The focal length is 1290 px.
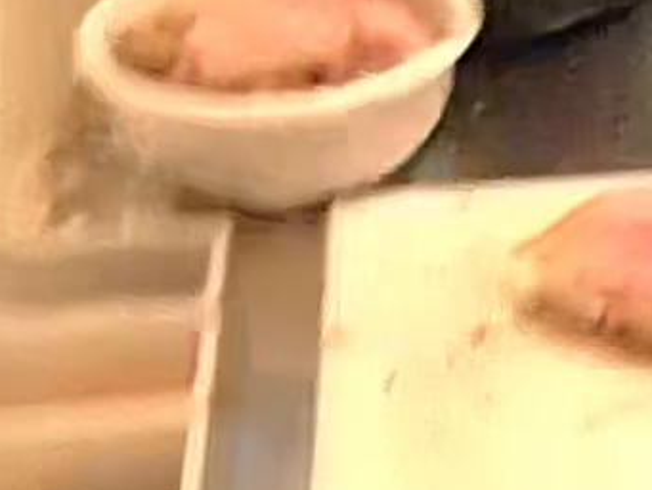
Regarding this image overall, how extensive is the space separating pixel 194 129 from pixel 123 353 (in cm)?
21.9

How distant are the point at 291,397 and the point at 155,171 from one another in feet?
0.62

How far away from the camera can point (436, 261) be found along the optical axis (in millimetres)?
868

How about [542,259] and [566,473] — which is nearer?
[566,473]

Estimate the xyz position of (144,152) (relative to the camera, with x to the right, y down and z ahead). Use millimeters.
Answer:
(-112, -56, 817)

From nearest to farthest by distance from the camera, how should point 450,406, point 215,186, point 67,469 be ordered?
point 67,469
point 450,406
point 215,186

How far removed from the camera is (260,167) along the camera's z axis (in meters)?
0.83

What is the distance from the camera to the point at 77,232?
2.377 ft

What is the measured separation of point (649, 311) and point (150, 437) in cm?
26.6

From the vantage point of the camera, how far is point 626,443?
63.5cm

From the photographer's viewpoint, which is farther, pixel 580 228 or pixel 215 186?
pixel 215 186

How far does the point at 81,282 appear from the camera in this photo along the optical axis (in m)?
0.72

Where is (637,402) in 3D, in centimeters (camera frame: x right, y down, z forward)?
(15.8, 8.0, 64.4)

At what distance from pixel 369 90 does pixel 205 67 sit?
0.16 m

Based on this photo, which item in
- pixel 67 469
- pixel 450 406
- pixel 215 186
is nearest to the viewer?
pixel 67 469

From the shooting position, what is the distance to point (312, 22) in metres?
0.92

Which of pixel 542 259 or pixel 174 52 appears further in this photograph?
pixel 174 52

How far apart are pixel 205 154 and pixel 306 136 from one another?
0.06 meters

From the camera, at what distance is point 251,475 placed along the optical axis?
90.2cm

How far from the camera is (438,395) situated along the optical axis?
0.68m

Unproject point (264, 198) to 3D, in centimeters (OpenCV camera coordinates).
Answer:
(-3.9, -3.0, 84.7)

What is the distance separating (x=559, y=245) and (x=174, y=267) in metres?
0.21

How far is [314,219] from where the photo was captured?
2.808ft
